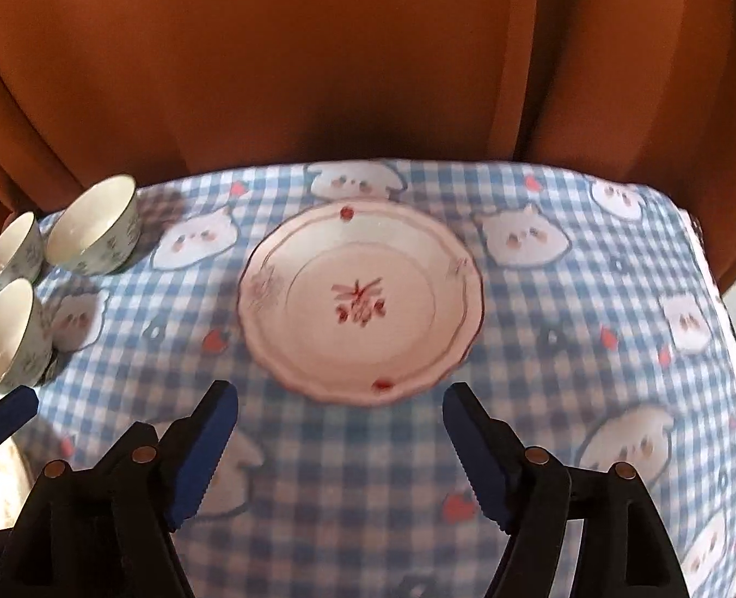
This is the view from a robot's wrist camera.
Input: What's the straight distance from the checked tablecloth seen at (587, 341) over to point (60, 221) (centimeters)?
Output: 54.3 cm
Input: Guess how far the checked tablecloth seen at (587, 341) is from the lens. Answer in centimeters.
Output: 24.1 cm
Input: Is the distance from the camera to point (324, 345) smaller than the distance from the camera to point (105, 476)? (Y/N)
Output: N
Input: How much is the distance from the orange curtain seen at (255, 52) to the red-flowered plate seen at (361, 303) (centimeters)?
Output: 25.7 cm
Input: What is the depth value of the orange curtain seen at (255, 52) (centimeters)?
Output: 24.1 cm
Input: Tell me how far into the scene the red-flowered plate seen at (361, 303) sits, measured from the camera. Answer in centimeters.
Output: 25.7 cm
